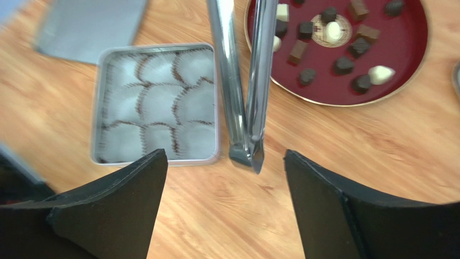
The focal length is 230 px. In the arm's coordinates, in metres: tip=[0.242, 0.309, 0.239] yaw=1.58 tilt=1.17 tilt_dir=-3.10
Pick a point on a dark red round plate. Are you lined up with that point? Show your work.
Dark red round plate: pixel (396, 52)
Spot straight below the gripper: (240, 179)
Error right in the picture ≈ 0.271 m
Error up in the picture ≈ 0.206 m
Picture right, in the arm's axes = (cos(yaw), sin(yaw)) = (cos(1.58), sin(1.58)) = (-0.009, 1.000)
Picture up, in the arm's axes = (-sin(yaw), cos(yaw)) = (-1.000, -0.009)
Move = error right · picture right + error up · picture up = 0.271 · (-0.009, 1.000) + 0.206 · (-1.000, -0.009) = (-0.208, 0.269) m
Goal = tip + move = (0.242, 0.309) + (-0.208, 0.269) = (0.034, 0.578) m
Length of the move = √((-0.208)² + 0.269²) = 0.340 m
Lined up (within 0.02 m)? 0.340 ≥ 0.02, so no
